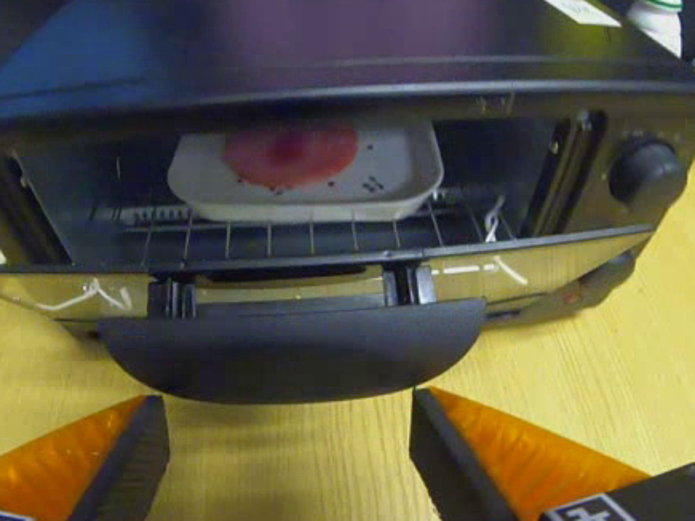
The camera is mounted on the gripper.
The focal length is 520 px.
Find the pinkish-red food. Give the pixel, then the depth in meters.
(293, 154), 0.284 m
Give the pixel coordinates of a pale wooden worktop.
(692, 363)
